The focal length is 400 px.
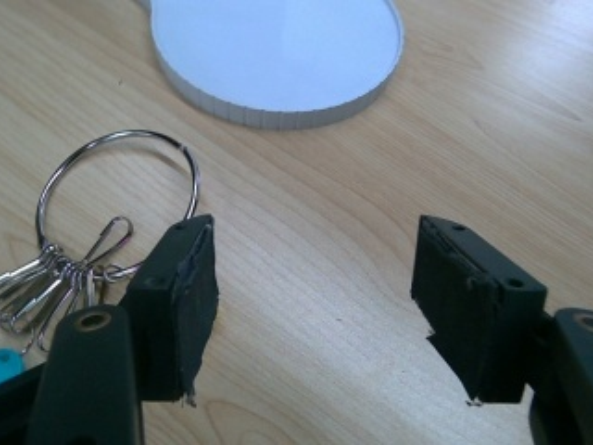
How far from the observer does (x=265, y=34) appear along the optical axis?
0.866ft

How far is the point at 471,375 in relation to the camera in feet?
0.256

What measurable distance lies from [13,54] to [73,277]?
0.167 metres

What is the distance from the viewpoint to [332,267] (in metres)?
0.208

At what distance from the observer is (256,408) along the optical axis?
174mm

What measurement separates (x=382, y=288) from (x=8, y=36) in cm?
28.5

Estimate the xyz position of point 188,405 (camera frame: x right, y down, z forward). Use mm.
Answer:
(-47, 79, 171)

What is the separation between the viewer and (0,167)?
212 mm

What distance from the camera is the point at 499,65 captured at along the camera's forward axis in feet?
0.959

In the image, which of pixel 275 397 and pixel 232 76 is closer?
pixel 275 397

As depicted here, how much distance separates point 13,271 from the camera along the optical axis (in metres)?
0.187

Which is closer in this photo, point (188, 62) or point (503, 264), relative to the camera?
point (503, 264)

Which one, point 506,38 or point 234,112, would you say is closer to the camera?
point 234,112

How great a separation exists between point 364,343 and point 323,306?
2.6 centimetres

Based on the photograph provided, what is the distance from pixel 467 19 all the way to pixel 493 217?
0.175m

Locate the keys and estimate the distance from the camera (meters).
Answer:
[58,279], 0.184 meters

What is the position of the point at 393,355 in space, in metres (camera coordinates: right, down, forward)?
(0.046, 0.062, 0.191)

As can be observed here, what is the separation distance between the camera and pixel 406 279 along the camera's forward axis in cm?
20.9
